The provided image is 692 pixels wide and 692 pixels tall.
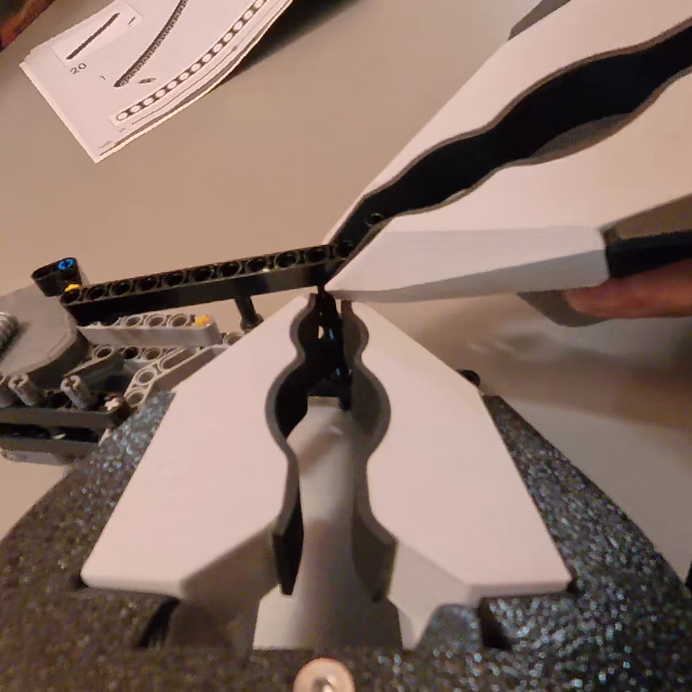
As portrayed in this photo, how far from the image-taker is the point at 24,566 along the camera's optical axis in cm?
6.3

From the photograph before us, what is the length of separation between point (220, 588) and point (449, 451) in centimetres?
4.2

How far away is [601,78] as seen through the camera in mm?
106

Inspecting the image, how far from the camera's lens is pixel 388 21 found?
271mm

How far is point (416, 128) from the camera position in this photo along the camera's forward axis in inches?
9.08

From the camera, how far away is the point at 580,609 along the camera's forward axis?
0.062 m

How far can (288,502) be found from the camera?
0.074 m

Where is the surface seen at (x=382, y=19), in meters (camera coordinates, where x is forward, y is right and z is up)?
(0.273, 0.019, 0.178)

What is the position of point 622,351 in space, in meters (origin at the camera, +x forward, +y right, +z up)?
(0.169, 0.092, -0.002)

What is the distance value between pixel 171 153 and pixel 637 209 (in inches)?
8.86

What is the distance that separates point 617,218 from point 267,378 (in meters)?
0.069

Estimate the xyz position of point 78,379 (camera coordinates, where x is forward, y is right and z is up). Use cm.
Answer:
(12.9, -7.2, -0.9)

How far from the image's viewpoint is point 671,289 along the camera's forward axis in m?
0.099

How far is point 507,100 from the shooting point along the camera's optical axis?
0.110 meters

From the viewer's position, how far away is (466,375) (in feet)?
0.559
